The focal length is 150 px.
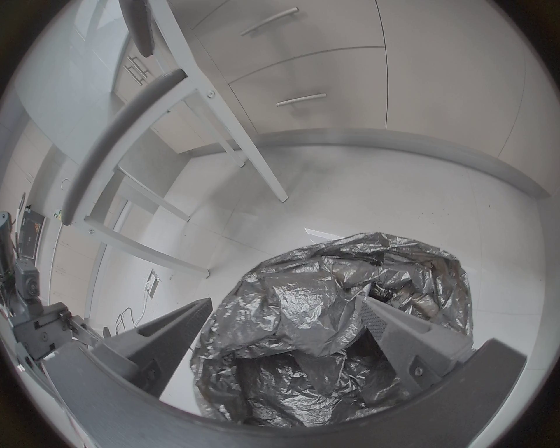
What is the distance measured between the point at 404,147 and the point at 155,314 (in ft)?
3.941

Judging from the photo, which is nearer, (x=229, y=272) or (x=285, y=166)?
(x=229, y=272)

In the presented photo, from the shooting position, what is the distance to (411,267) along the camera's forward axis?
87 mm

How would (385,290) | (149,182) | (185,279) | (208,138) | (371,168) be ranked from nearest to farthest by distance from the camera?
(385,290) → (371,168) → (185,279) → (208,138) → (149,182)

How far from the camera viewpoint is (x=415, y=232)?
293 mm

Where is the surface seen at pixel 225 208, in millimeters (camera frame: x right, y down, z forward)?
(-221, -61, 586)

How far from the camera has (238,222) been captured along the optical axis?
522mm

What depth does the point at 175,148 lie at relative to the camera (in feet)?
2.836

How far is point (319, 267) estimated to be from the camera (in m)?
0.116

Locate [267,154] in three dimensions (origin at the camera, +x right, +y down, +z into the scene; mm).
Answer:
(-56, -313, 643)

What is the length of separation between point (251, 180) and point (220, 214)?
184 mm

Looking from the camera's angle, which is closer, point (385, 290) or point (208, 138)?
point (385, 290)

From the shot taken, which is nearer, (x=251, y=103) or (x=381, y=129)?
(x=381, y=129)

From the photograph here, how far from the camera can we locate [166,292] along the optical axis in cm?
52.3

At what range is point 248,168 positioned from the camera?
648 millimetres

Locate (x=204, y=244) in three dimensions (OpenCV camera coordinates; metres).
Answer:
(-0.291, 0.080, 0.544)

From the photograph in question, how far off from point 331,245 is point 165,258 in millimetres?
414

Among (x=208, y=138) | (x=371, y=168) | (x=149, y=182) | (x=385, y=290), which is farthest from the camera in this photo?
(x=149, y=182)

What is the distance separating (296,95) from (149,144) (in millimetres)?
1005

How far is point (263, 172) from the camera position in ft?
1.209

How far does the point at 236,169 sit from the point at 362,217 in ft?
1.920

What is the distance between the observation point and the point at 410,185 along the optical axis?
1.117ft

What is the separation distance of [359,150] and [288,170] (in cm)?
26.7
